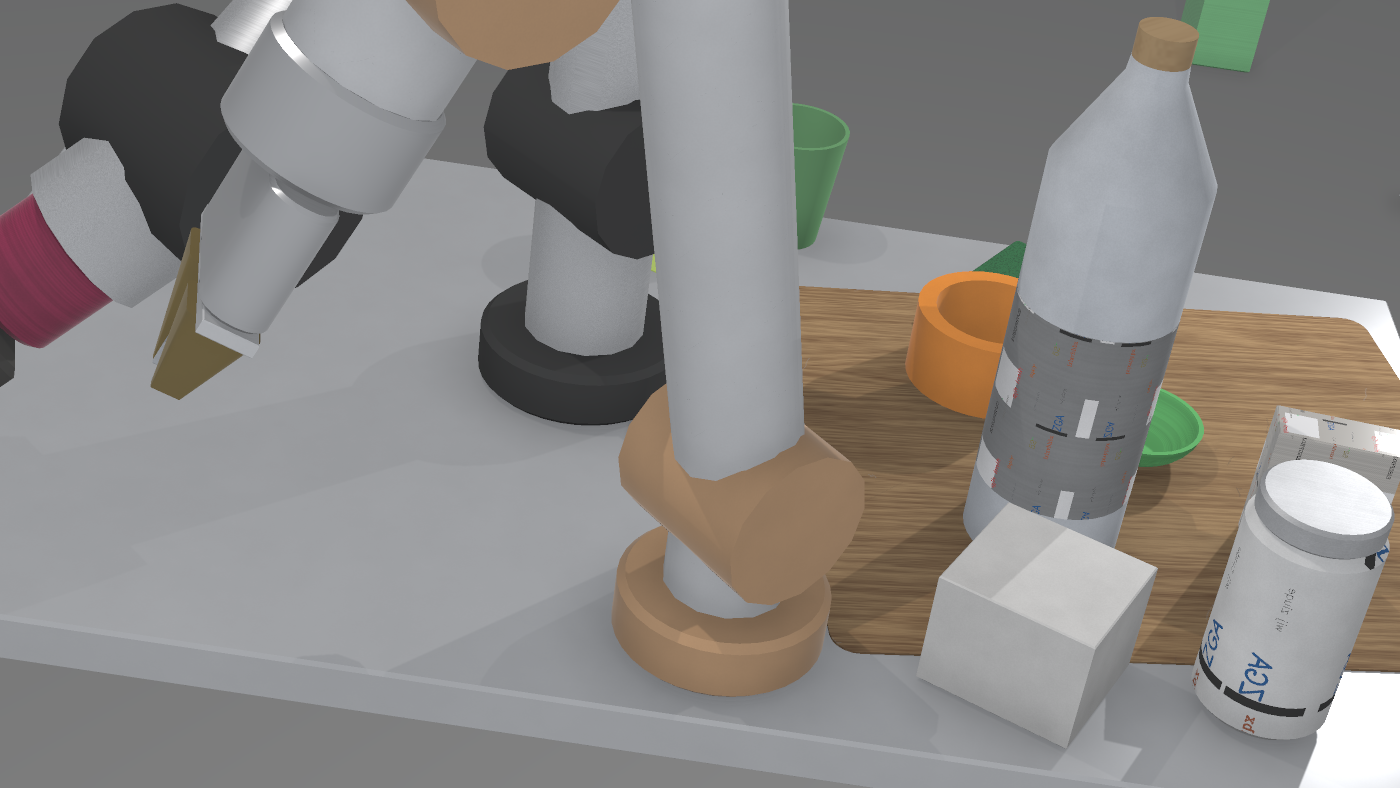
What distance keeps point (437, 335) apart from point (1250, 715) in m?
0.541

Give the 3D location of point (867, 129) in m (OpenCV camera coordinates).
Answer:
(0.299, -0.472, 3.813)

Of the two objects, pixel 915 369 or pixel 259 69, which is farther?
pixel 915 369

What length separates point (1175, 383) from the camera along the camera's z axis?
54.39 inches

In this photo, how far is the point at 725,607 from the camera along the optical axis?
3.507 ft

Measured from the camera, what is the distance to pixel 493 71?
12.548 ft

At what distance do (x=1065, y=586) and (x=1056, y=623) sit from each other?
0.104 feet

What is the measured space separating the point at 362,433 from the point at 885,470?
1.002ft

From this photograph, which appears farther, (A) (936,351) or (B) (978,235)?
(B) (978,235)

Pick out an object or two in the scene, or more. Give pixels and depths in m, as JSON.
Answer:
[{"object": "jar", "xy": [1292, 599], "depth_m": 1.043}]

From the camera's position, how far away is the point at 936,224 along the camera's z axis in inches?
139.51

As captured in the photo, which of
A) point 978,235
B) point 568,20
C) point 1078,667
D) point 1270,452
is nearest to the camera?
point 568,20

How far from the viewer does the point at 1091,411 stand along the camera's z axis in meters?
1.131

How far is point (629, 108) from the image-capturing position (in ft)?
3.841

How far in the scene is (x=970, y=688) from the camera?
42.86 inches

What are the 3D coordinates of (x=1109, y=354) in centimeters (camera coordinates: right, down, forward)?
(21.3, -2.1, 111.1)

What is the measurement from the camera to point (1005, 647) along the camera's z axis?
1065mm

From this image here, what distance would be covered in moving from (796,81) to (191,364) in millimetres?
3232
